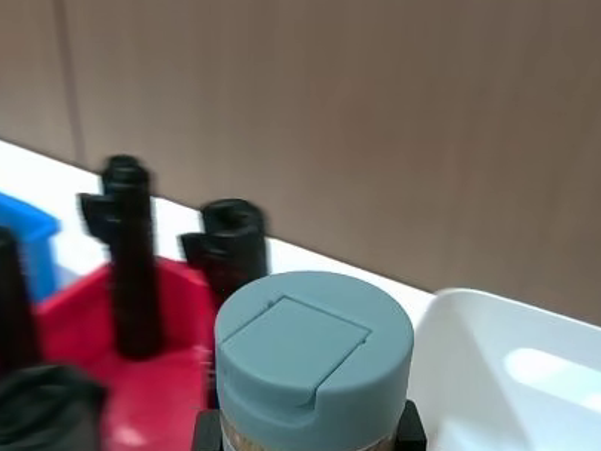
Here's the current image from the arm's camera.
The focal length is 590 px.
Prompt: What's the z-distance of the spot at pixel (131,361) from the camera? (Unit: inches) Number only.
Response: 17.9

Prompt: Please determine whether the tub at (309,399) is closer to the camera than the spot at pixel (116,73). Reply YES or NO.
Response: YES.

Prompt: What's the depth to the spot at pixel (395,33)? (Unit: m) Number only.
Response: 0.479

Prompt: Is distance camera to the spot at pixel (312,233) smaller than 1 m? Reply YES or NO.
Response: YES.

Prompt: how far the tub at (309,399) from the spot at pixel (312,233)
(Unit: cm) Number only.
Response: 49.4

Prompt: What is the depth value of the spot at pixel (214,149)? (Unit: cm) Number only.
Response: 62.2

